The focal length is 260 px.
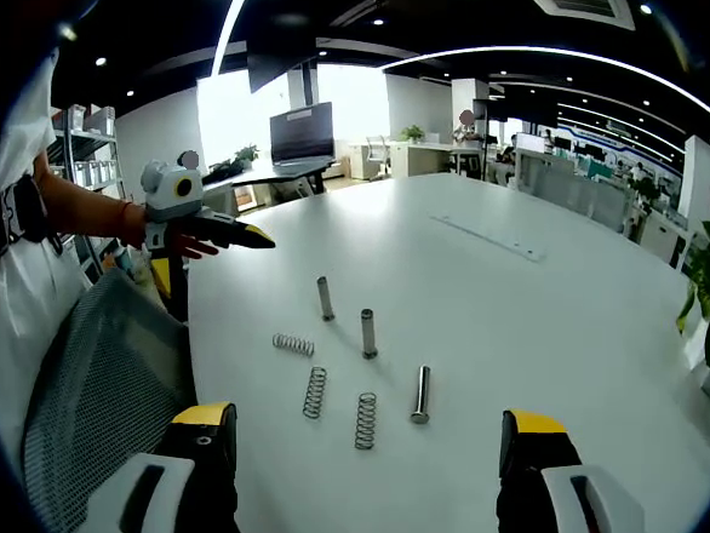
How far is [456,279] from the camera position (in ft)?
1.24

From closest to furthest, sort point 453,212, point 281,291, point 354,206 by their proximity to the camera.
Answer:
point 281,291, point 453,212, point 354,206

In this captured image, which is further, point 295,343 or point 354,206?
point 354,206

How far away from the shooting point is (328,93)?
3.94 m

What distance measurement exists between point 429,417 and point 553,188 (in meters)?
1.09

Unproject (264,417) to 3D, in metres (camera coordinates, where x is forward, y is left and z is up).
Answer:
(0.201, 0.087, -0.140)

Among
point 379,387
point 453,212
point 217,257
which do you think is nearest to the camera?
point 379,387

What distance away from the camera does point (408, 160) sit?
3.61 m

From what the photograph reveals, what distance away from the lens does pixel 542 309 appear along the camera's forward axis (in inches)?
11.59

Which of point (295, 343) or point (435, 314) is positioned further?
point (435, 314)

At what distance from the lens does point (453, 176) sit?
1.14 meters

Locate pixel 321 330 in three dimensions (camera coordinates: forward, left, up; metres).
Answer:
(0.303, 0.041, -0.077)

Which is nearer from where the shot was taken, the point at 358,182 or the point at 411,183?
the point at 411,183

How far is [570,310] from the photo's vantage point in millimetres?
283

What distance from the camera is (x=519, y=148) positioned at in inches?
56.12

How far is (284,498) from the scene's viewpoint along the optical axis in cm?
13.2

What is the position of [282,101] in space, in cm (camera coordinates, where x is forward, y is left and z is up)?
(360.3, 122.4, 283.9)

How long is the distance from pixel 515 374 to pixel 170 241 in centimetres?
42.2

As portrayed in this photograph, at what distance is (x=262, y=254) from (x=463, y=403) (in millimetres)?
447

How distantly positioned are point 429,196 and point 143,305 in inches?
31.59

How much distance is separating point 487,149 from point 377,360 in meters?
4.41

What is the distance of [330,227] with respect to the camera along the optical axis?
23.62 inches

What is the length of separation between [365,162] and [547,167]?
3.87 meters
